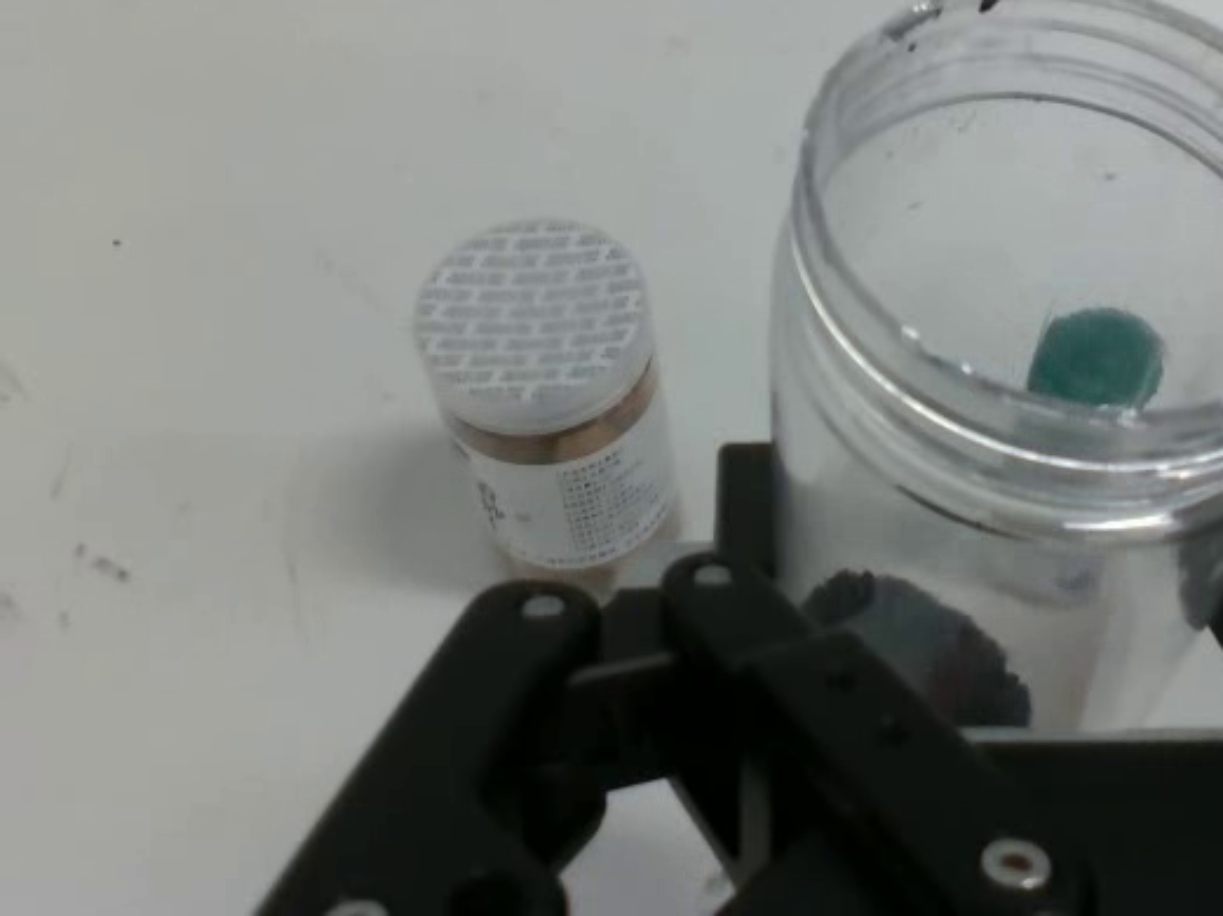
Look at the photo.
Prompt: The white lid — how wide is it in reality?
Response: 6.1 cm

